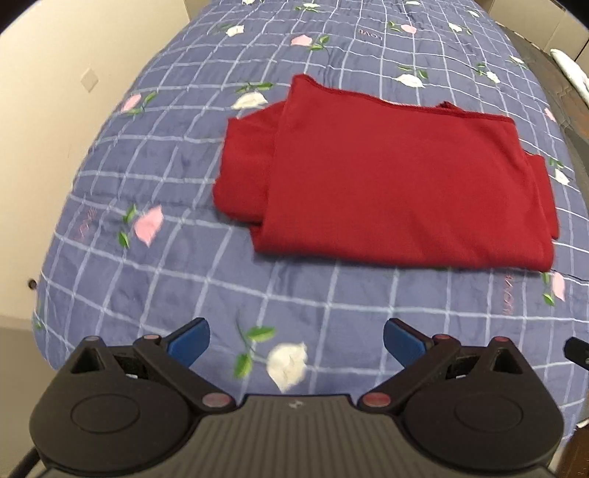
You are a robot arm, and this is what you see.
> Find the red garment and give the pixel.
(390,183)
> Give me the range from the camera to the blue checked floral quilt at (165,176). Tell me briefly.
Close to 13.1 in.
